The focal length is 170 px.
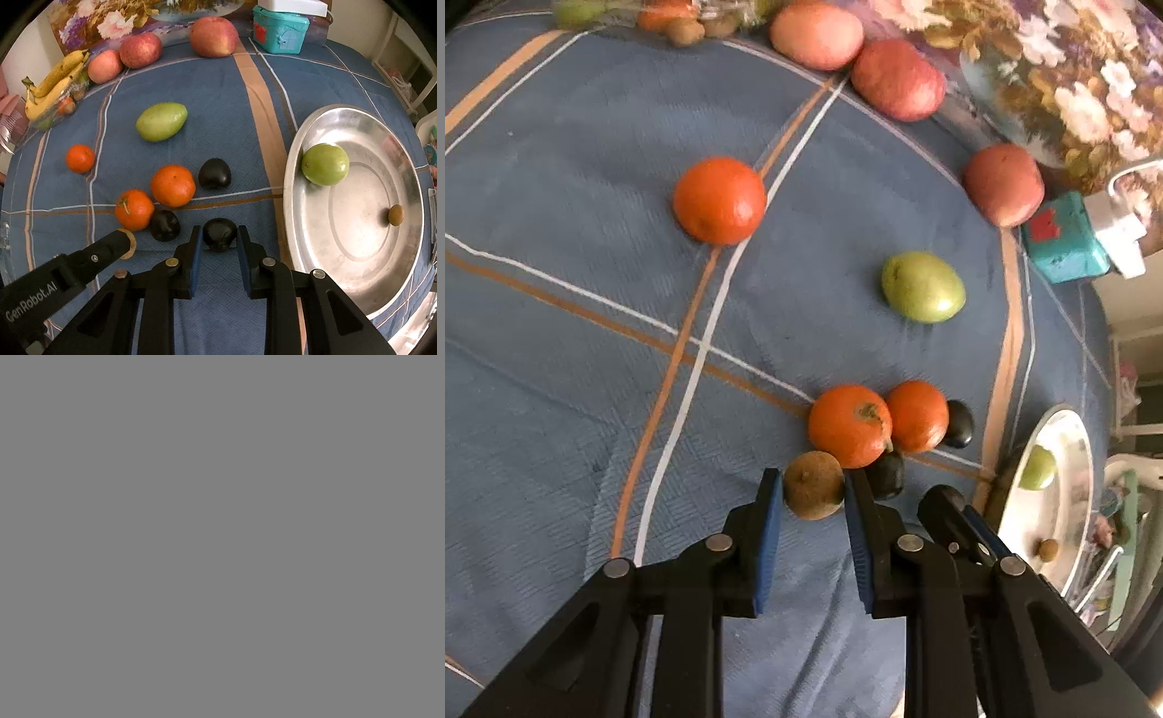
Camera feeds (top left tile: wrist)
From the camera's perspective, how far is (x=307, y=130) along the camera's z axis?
12.5cm

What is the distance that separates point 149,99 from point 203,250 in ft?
0.617

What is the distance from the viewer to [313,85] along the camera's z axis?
0.172 metres

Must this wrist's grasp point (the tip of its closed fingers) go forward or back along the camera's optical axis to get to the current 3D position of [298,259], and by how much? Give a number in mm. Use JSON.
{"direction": "back", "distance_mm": 32}

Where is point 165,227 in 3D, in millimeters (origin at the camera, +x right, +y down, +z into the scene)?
(-41, 31, 126)

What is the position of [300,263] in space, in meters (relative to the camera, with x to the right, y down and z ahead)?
(0.057, 0.052, 0.097)

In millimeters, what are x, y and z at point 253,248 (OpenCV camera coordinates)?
(21, 36, 92)

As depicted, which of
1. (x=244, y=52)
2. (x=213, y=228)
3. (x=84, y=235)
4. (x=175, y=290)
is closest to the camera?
(x=175, y=290)

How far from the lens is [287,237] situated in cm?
10.4

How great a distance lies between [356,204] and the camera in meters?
0.134

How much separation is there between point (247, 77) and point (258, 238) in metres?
0.188

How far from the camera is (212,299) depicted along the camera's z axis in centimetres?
12.1

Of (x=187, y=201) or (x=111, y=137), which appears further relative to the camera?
(x=111, y=137)

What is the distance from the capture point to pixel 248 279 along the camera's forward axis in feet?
0.235

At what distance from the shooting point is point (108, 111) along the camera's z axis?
0.187 m

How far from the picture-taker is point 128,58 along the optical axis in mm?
187

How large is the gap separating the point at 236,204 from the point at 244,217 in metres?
0.014

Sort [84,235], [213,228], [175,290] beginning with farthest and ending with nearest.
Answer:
[84,235]
[213,228]
[175,290]

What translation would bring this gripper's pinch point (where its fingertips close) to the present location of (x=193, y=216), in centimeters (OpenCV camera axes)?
(-2.2, -1.2, 1.4)

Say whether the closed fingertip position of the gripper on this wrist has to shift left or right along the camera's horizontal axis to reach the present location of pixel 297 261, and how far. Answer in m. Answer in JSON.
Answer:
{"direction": "right", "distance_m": 0.054}

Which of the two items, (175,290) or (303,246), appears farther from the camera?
(303,246)

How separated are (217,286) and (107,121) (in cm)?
24.1

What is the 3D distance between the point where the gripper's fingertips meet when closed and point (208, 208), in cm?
2.5

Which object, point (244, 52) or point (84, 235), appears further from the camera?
point (244, 52)

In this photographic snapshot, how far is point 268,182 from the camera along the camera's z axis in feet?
0.478

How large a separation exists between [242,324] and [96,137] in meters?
0.277

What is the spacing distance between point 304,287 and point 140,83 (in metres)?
0.289
